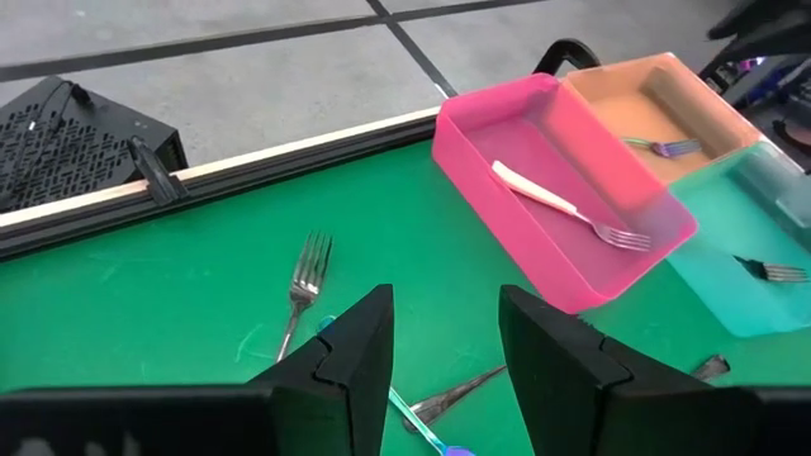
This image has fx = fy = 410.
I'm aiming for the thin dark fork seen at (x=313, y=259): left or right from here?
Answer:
My answer: left.
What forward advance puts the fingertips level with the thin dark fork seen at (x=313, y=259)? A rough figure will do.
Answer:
Approximately 0.24 meters.
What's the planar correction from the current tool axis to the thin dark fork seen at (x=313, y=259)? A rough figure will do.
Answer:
The gripper should go 0.10 meters left and 0.09 meters down.
